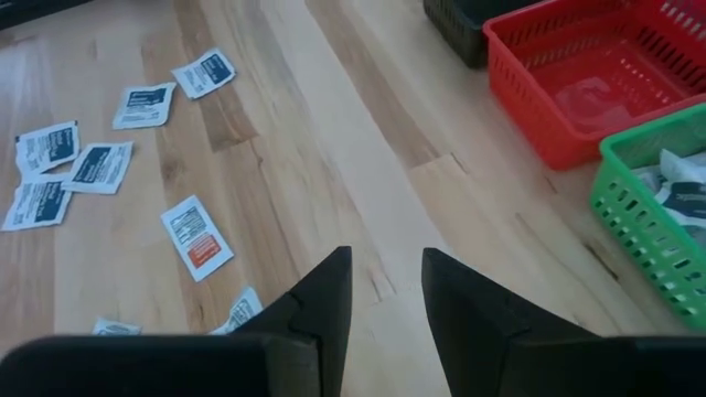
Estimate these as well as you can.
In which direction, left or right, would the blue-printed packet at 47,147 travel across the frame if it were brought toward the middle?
right
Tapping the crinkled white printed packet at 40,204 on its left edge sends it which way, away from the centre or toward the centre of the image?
toward the centre
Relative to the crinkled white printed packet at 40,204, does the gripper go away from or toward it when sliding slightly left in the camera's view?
toward
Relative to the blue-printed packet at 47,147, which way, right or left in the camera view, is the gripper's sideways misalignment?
right
